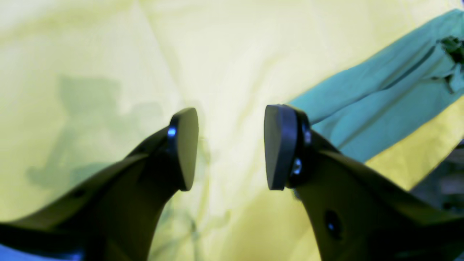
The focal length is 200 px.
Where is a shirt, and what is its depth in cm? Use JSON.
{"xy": [381, 98], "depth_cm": 31.1}
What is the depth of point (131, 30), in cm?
20.6
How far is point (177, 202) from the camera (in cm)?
21.1
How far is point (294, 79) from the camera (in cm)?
26.5
